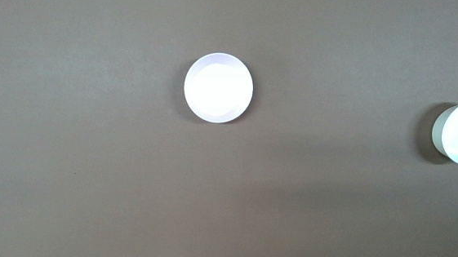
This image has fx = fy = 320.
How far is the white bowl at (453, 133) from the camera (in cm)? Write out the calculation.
Real span ≈ 9.1 cm
Opposite edges: (449, 108), (449, 158)
Span in pixels = 158 - 108 = 50 px
Depth = focal length · real span / span in pixels = 320 · 9.1 / 50 = 58.2 cm
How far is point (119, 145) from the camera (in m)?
0.615
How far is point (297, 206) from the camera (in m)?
0.630
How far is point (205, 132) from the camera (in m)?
0.610
